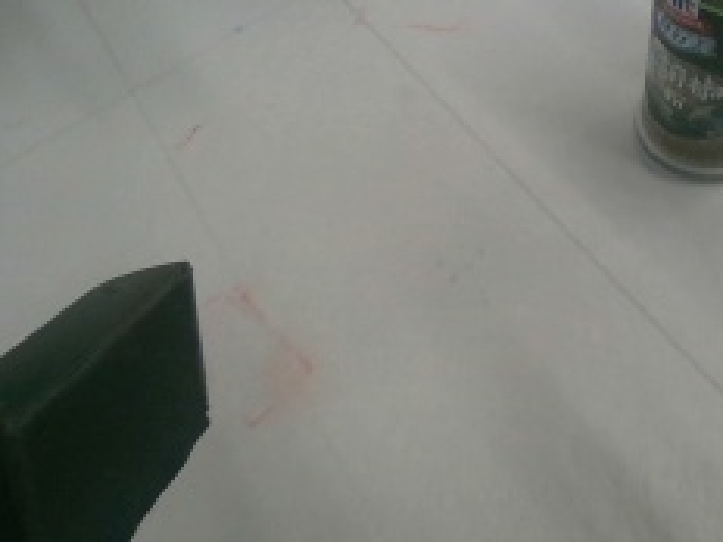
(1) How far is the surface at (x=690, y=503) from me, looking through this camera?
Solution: 0.155m.
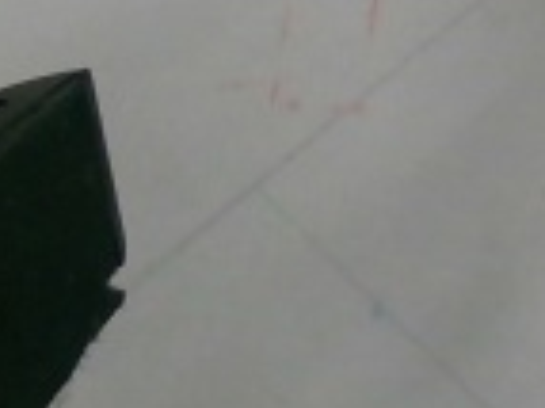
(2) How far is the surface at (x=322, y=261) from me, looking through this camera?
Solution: 0.193m.
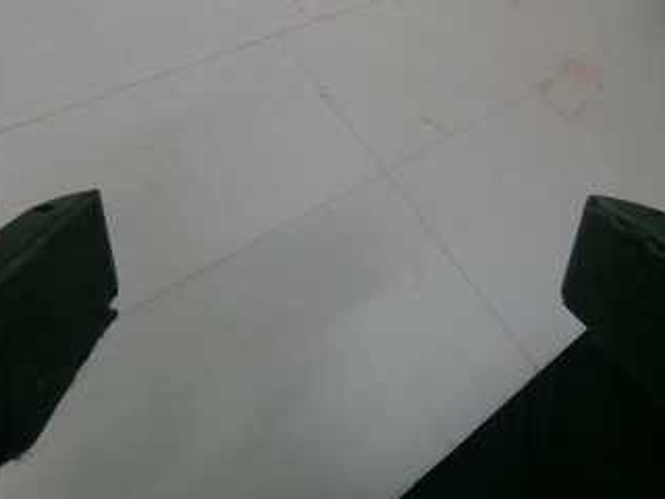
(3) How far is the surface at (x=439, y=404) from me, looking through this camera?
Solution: 0.173m.
